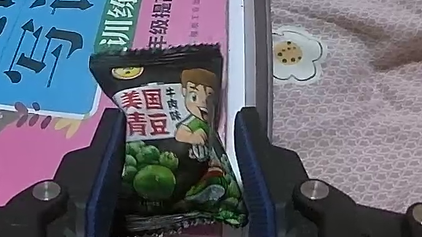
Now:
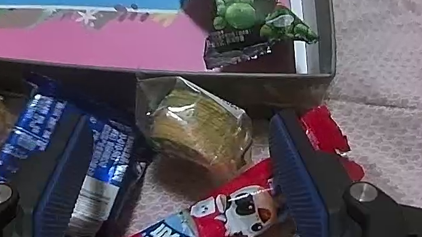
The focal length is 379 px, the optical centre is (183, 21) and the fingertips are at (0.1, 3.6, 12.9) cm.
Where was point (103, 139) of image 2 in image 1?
out of view
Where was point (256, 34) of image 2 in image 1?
[170, 206]
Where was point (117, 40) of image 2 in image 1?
[14, 152]
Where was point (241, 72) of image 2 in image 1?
out of view
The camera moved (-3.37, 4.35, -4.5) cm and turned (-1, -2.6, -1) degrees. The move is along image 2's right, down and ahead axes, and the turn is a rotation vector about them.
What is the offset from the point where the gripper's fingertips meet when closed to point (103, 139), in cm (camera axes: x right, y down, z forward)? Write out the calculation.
In image 1: out of view, so can't triangulate
Depth ≈ 14.5 cm
Right of the camera ≈ -3.2 cm
Down from the camera ≈ 4.8 cm
From the fingertips = (right, down, depth) - fingertips = (-3.2, 4.8, 14.5) - (0.1, 3.6, 12.9) = (-3.3, 1.2, 1.6) cm
Between the fingers? maybe
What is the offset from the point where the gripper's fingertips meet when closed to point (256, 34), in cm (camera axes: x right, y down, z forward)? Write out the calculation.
In image 1: (170, 206)
Lens distortion: significant, but it mostly cancels in the depth
Corrected for the turn = (170, 206) rotated by (1, 2.6, 1) degrees = (184, 198)
Disparity in y = 198 - 34 = 164 px
Pixels from centre = 198 - 21 = 177 px
Depth = (focal length × move down - pixels from centre × move ahead) / disparity = (379 × 4.35 - 177 × (-4.5)) / 164 = (1648.65 - (-796.5)) / 164 = 2445.15 / 164 = 14.9 cm
Right of the camera = (x - centre x) × depth / focal length = (256 - 183) × 14.9 / 379 = 2.9 cm
Down from the camera = (y - centre y) × depth / focal length = (34 - 21) × 14.9 / 379 = 0.5 cm
From the fingertips = (right, down, depth) - fingertips = (2.9, 0.5, 14.9) - (0.1, 3.6, 12.9) = (2.8, -3.1, 2.0) cm
Between the fingers? no
